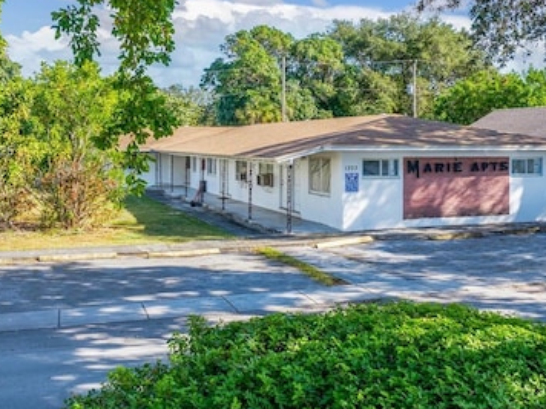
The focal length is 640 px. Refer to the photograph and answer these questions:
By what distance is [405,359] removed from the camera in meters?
3.93

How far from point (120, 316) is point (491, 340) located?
7.71 meters

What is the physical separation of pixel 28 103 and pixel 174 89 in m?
59.5

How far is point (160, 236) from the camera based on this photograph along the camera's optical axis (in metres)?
20.3

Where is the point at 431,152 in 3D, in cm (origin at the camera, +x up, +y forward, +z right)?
(179, 2169, 544)

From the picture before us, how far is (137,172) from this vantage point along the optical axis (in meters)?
5.14

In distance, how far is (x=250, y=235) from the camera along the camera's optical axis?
67.8 ft

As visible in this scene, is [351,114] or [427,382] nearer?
[427,382]

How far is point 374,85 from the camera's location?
5088cm

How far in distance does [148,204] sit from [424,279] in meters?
19.5

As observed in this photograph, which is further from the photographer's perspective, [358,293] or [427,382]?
[358,293]

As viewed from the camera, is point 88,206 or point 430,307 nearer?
point 430,307

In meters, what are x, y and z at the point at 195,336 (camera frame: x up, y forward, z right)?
(-0.94, 4.76, -0.55)

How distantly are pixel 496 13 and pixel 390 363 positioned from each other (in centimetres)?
1130

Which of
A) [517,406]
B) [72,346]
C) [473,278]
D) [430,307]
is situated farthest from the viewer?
[473,278]

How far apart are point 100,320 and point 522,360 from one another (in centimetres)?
792

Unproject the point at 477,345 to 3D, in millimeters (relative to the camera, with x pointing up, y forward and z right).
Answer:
(-903, 4158, 1321)

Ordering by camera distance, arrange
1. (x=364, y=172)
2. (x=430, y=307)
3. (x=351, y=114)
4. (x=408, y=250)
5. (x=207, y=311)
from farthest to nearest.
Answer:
(x=351, y=114)
(x=364, y=172)
(x=408, y=250)
(x=207, y=311)
(x=430, y=307)

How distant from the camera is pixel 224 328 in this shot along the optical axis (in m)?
4.92

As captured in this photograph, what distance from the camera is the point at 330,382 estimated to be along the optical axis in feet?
12.0

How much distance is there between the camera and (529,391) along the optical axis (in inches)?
142

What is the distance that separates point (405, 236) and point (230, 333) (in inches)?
626

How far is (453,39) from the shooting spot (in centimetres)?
5113
